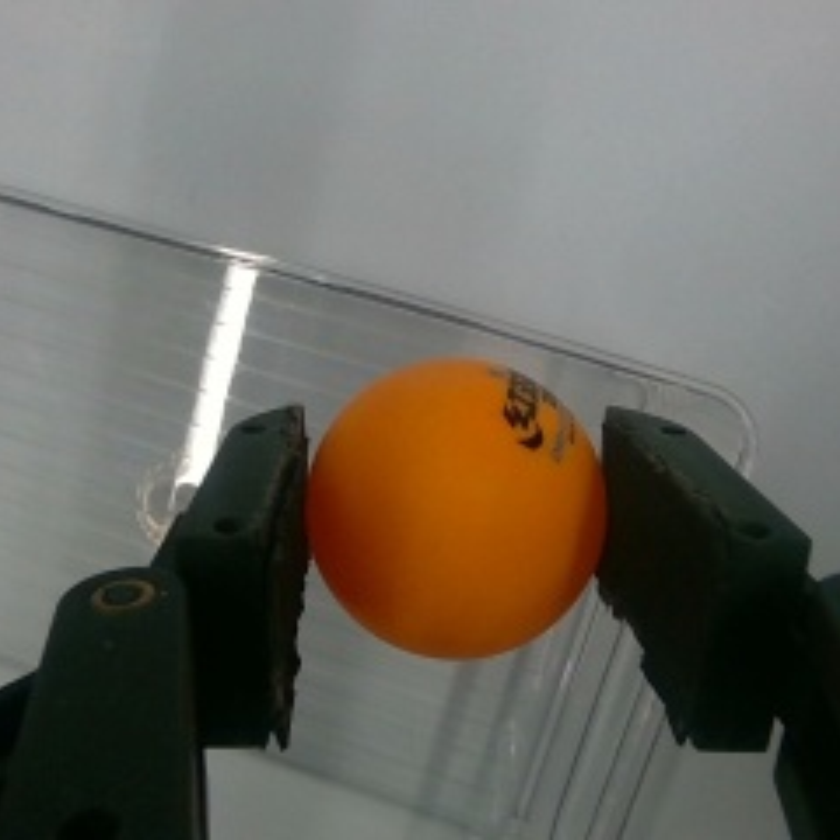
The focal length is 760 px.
<question>Give your best guess for how wide the orange ping-pong ball @ (453, 509) is. Answer in cm. Return JSON.</question>
<answer>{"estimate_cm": 3.4}</answer>
<question>what is distance of the orange ping-pong ball @ (453, 509) to the camera
Answer in cm. Return JSON.</question>
<answer>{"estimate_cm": 8.0}</answer>
